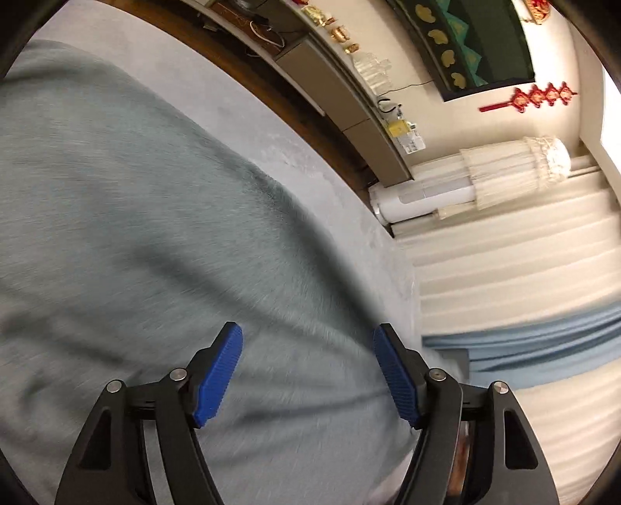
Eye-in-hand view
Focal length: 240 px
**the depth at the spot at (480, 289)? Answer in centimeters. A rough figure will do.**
About 144 centimeters.

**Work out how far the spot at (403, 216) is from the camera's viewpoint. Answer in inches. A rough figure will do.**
Roughly 67 inches from the viewpoint.

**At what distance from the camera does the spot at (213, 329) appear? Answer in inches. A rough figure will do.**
The depth is 6 inches.

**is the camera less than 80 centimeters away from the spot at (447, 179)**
no

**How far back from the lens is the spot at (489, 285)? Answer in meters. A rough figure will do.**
1.40 meters from the camera.

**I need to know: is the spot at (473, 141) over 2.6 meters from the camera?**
no

